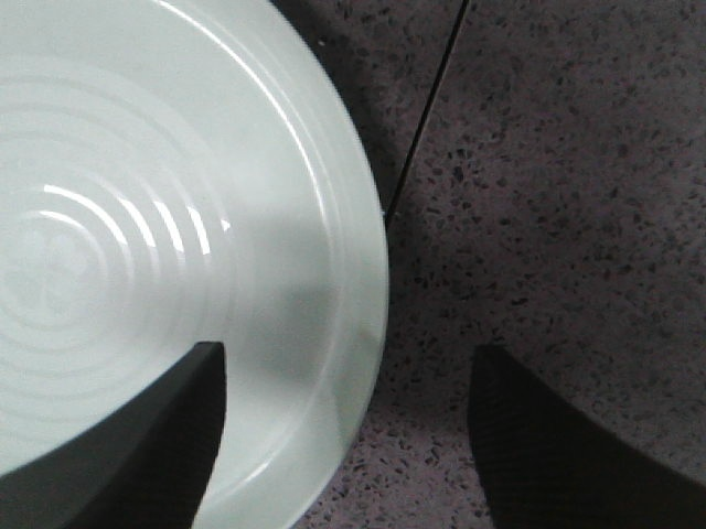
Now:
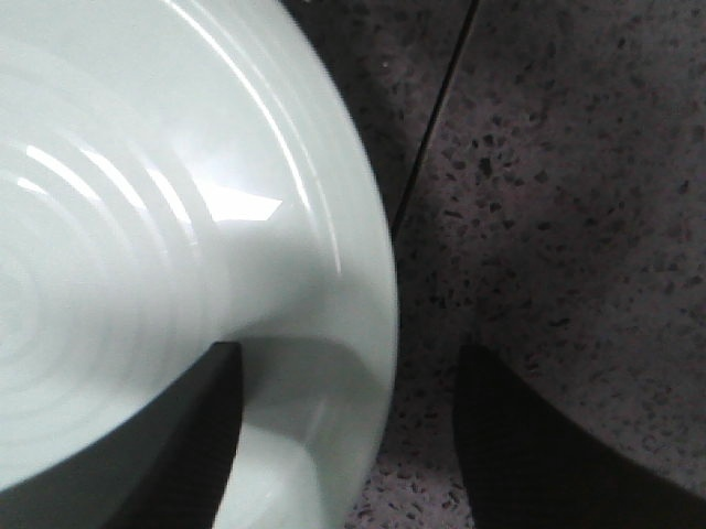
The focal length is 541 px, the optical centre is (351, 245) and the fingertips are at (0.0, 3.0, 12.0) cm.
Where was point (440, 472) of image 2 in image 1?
[423, 430]
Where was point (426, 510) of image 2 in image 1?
[411, 465]
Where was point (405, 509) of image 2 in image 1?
[394, 464]
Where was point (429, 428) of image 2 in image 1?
[414, 391]
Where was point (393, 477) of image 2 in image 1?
[384, 435]
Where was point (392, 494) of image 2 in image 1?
[383, 450]
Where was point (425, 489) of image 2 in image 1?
[410, 446]
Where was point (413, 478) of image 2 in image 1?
[400, 436]
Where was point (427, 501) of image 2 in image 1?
[412, 457]
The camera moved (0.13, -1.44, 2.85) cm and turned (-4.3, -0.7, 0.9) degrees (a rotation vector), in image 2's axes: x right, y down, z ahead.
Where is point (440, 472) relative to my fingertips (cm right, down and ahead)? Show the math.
Match in image 1: (423, 430)
Lens distortion: small
Corrected for the turn = (423, 430) rotated by (4.3, 0.7, -0.9) degrees = (431, 385)
Disparity in y = 385 − 472 = -87 px
Pixels from centre = 385 − 245 = 140 px
Depth = (focal length × move down − pixels from centre × move ahead) / disparity = (541 × (-1.44) − 140 × 2.85) / (-87) = (-779.04 − 399) / (-87) = -1178.04 / (-87) = 13.5 cm
Right of the camera = (x − centre x) × depth / focal length = (440 − 351) × 13.5 / 541 = 2.2 cm
Down from the camera = (y − centre y) × depth / focal length = (472 − 245) × 13.5 / 541 = 5.7 cm
Offset = (right, down, depth) − fingertips = (2.2, 5.7, 13.5) − (0.0, 3.0, 12.0) = (2.2, 2.7, 1.5) cm
If I closed now, would that point be between the fingertips? no
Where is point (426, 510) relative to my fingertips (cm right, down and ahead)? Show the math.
Match in image 1: (411, 465)
Lens distortion: small
Corrected for the turn = (411, 465) rotated by (4.3, 0.7, -0.9) degrees = (419, 418)
Disparity in y = 418 − 510 = -92 px
Pixels from centre = 418 − 245 = 173 px
Depth = (focal length × move down − pixels from centre × move ahead) / disparity = (541 × (-1.44) − 173 × 2.85) / (-92) = (-779.04 − 493.05) / (-92) = -1272.09 / (-92) = 13.8 cm
Right of the camera = (x − centre x) × depth / focal length = (426 − 351) × 13.8 / 541 = 1.9 cm
Down from the camera = (y − centre y) × depth / focal length = (510 − 245) × 13.8 / 541 = 6.8 cm
Offset = (right, down, depth) − fingertips = (1.9, 6.8, 13.8) − (0.0, 3.0, 12.0) = (1.9, 3.8, 1.8) cm
If I closed now, would that point be between the fingertips? no
